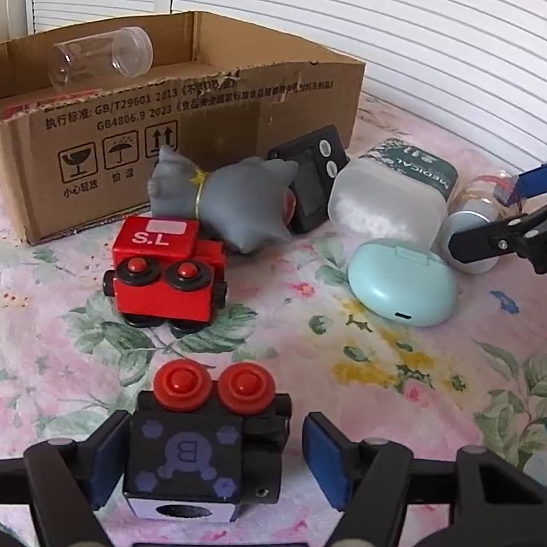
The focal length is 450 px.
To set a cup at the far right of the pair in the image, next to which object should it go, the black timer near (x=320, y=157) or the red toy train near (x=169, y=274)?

the black timer

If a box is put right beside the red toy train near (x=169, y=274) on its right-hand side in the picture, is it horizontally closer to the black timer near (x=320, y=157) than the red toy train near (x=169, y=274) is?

yes

